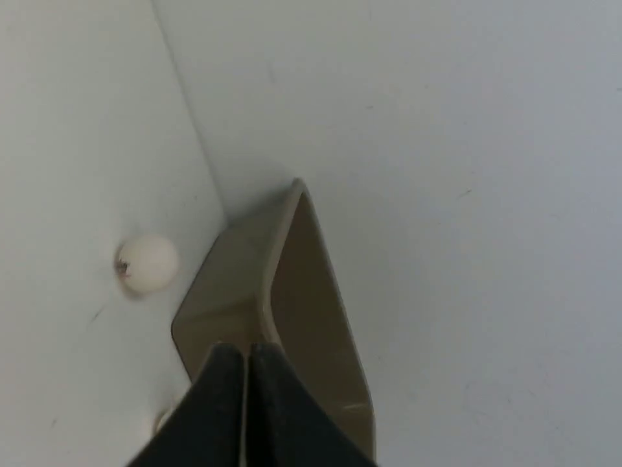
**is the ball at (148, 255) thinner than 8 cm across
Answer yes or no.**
yes

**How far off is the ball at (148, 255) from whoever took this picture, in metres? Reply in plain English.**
The ball at (148, 255) appears at a camera distance of 0.375 m.

